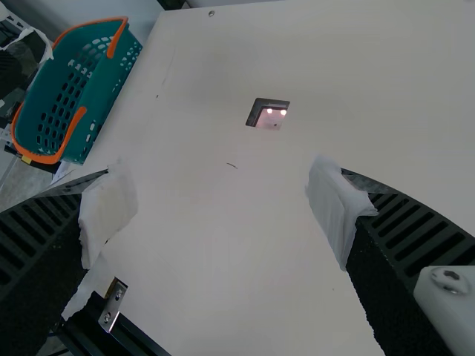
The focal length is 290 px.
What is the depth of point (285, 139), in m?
0.421
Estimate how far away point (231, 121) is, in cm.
47.8
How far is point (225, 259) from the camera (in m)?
0.406
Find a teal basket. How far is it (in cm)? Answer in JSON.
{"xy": [58, 122], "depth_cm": 77.3}
